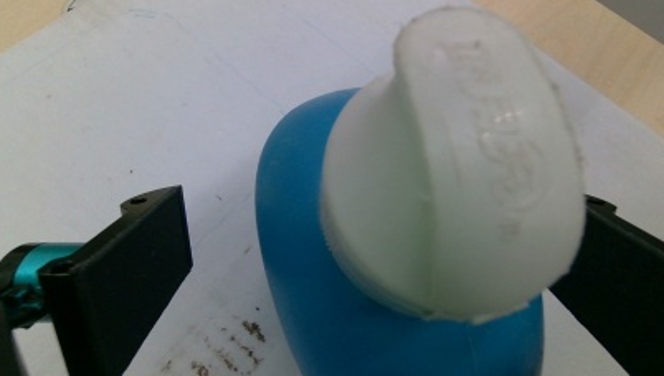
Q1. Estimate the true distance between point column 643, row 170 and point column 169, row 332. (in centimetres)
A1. 34.3 centimetres

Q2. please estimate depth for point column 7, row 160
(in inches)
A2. 8.8 inches

